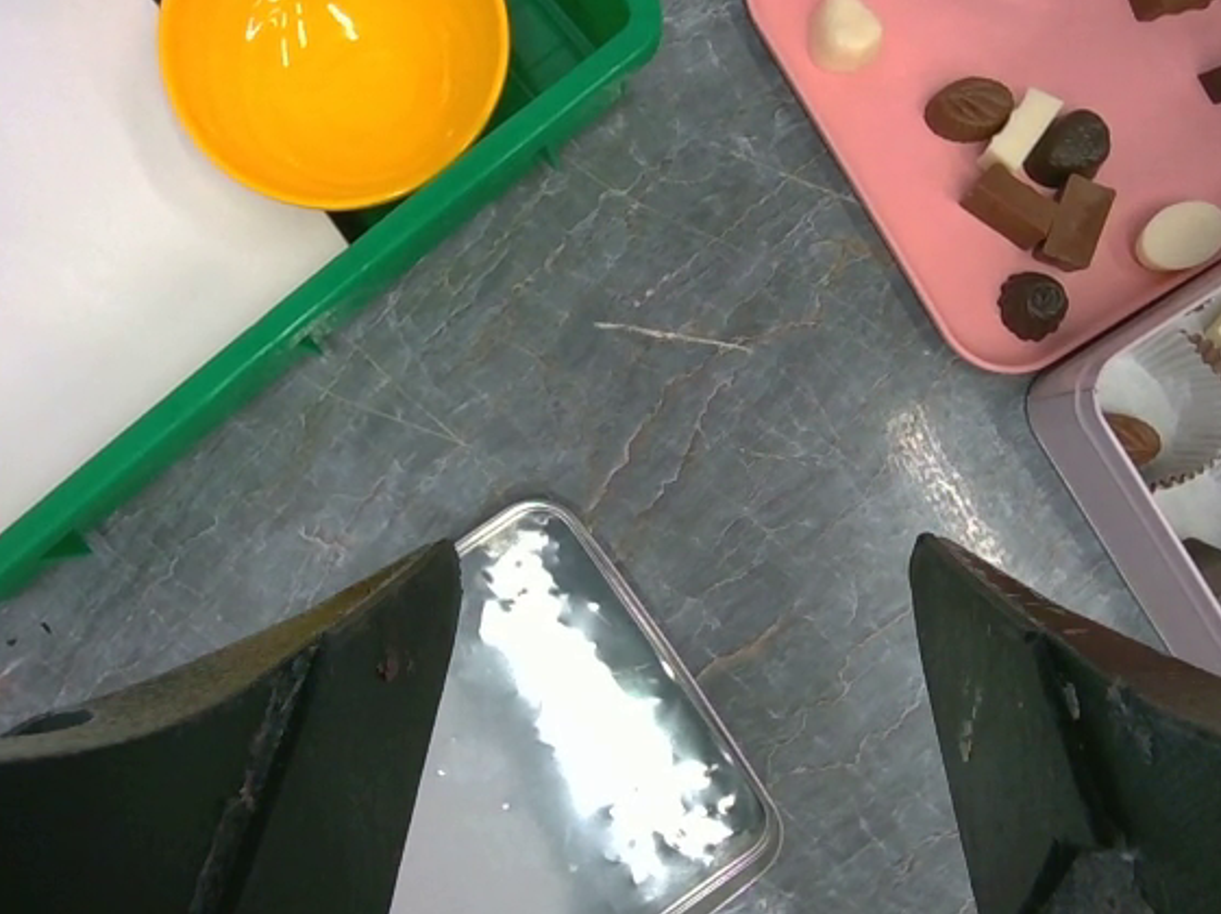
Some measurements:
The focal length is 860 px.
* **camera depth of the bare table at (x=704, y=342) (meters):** 0.365
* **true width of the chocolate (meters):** 0.027
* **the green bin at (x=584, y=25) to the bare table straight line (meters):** 0.140
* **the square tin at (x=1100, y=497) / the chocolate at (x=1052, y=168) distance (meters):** 0.140
